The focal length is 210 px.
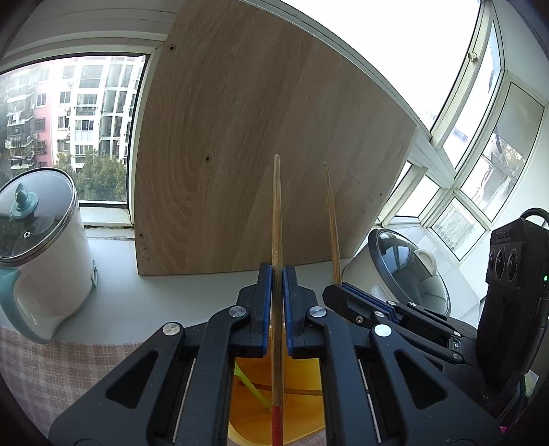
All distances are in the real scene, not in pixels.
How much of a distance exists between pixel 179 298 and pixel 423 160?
2.784 feet

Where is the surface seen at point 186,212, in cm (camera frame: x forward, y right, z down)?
(27.3, -12.2, -0.6)

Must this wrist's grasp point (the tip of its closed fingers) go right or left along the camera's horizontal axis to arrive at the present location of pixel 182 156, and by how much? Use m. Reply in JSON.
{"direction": "left", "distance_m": 0.111}

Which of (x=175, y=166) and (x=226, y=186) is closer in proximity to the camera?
(x=175, y=166)

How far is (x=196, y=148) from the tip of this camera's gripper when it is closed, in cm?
18.1

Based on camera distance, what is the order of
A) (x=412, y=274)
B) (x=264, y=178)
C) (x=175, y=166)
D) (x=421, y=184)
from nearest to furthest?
(x=175, y=166)
(x=264, y=178)
(x=412, y=274)
(x=421, y=184)

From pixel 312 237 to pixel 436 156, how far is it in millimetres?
670

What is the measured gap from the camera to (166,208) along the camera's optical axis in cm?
25.5

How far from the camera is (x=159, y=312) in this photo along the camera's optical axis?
26.1cm

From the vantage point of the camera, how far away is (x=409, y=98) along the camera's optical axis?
1.594 ft

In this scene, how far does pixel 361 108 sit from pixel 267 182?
8.19 inches

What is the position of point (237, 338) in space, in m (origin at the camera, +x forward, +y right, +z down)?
(0.069, -0.014, 0.045)

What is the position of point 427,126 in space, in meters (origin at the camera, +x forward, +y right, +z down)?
(0.612, 0.593, -0.355)

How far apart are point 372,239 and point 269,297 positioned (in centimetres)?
36.4

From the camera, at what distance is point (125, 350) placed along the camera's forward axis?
7.34 inches

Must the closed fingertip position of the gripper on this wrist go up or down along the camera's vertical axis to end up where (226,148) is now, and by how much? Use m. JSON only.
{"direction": "up", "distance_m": 0.121}

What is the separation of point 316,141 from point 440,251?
1403 mm

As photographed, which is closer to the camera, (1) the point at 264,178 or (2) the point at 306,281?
(1) the point at 264,178

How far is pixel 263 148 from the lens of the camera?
0.893 ft

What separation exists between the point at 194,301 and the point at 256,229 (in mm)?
159

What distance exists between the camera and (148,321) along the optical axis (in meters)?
0.240

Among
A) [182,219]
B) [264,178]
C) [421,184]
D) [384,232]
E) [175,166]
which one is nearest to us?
[175,166]

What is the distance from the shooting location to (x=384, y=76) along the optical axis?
1.316ft

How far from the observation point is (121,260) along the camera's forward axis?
0.288 meters

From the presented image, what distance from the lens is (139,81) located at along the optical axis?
0.216 m

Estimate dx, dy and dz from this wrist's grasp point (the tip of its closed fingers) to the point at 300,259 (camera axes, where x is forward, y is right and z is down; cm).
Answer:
(33.1, 5.5, 5.9)

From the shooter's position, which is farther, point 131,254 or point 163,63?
point 131,254
